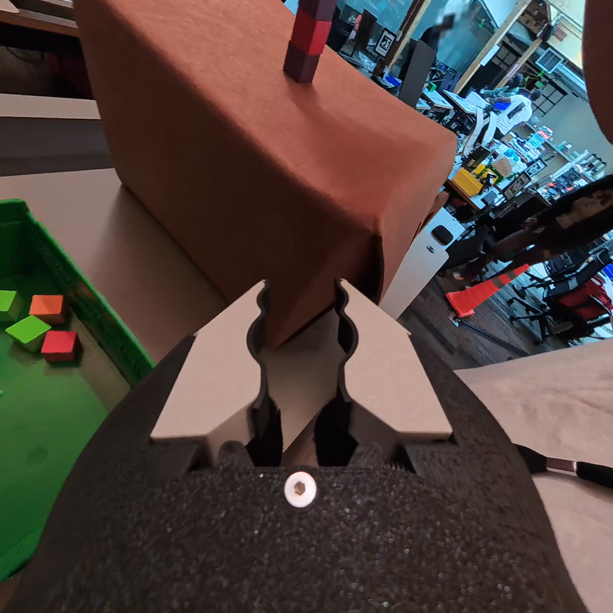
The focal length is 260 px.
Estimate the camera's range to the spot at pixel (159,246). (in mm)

That's 435 mm.

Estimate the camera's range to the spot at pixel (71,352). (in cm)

The depth is 29.0 cm.

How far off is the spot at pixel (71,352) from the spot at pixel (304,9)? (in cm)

Around 41.2 cm, point to point.

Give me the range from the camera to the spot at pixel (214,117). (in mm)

That's 220 mm.

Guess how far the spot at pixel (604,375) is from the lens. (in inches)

9.2 in.

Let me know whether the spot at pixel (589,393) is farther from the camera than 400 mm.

no

